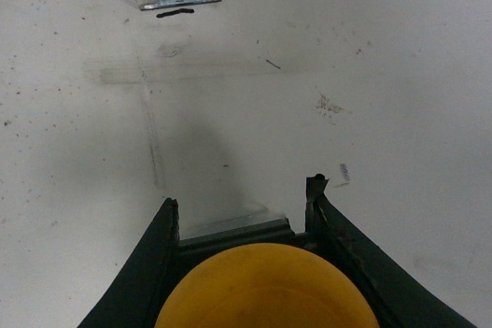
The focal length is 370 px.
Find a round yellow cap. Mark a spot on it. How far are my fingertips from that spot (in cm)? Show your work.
Where the fingertips would meet: at (226, 203), depth ≈ 10.0 cm
Round yellow cap: at (267, 293), depth ≈ 5.9 cm
Ahead = object depth - fingertip depth = 5.9 - 10.0 = -4.1 cm
Right of the fingertips ≈ 0.3 cm
Down from the fingertips ≈ 0.5 cm
Total distance = sqrt(ahead^2 + right^2 + down^2) = sqrt((-4.1)^2 + 0.3^2 + 0.5^2) = 4.1 cm
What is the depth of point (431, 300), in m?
0.064
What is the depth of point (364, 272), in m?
0.071
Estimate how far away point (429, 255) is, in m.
0.130
